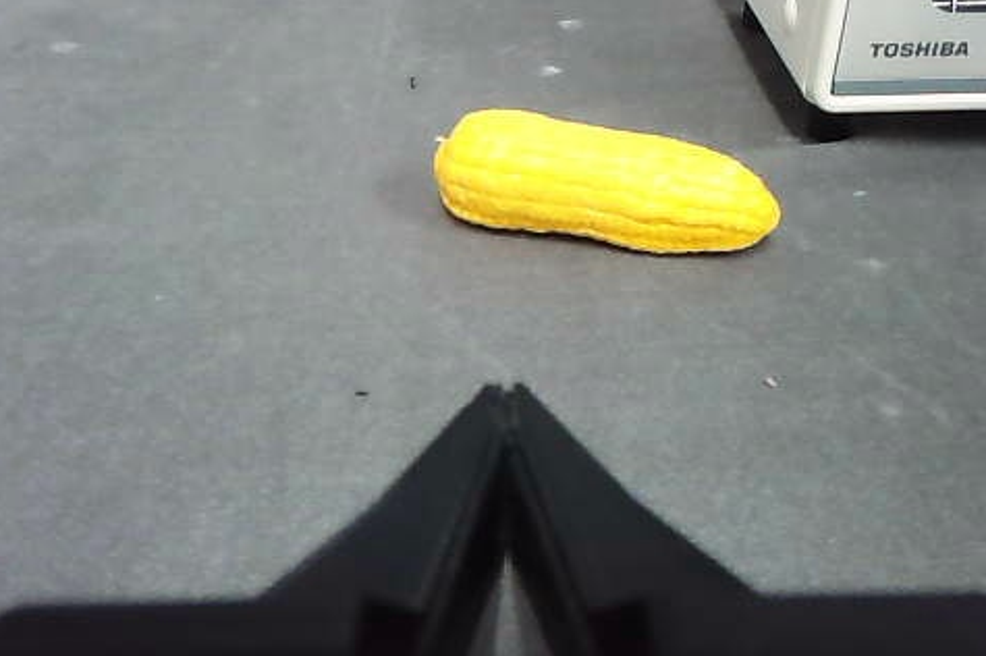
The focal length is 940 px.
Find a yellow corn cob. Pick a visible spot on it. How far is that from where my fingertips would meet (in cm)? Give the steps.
Where the fingertips would meet: at (510, 452), depth ≈ 12.3 cm
Yellow corn cob: at (522, 171), depth ≈ 36.0 cm
Ahead = object depth − fingertip depth = 36.0 − 12.3 = 23.7 cm
Right of the fingertips ≈ 0.6 cm
Down from the fingertips ≈ -5.0 cm
Total distance = √(ahead² + right² + down²) = √(23.7² + 0.6² + (-5.0)²) = 24.2 cm
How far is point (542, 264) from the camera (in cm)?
36.2
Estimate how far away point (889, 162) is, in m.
0.422
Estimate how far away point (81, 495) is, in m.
0.272
